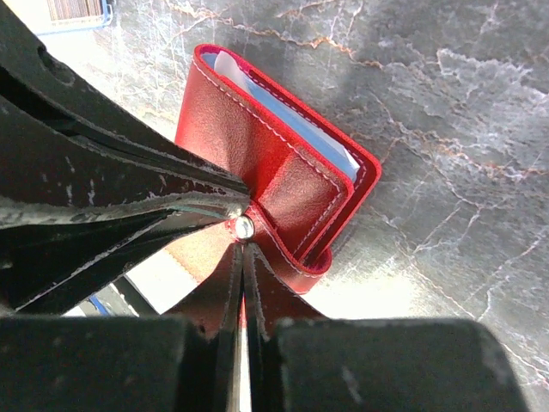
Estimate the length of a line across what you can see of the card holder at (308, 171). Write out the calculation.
Real span ≈ 7.5 cm
Edge pixels: (182, 106), (341, 228)
Span in pixels = √((341 − 182)² + (228 − 106)²) = 200 px
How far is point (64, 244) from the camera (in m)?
0.095
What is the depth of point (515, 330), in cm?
10.8
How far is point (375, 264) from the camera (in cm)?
13.2
